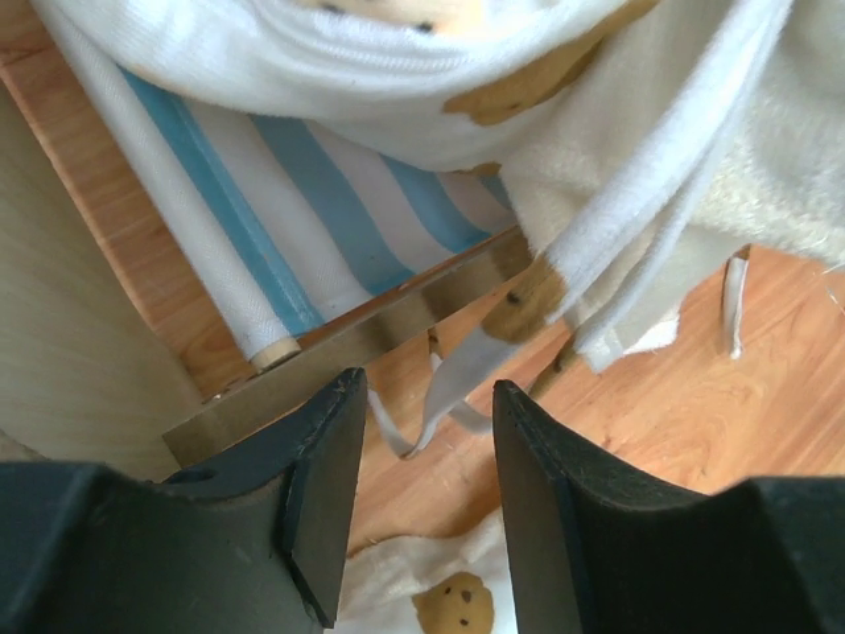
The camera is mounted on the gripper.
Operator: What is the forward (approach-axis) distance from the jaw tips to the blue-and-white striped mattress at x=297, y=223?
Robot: 61 mm.
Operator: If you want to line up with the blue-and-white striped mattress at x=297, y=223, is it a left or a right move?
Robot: Left.
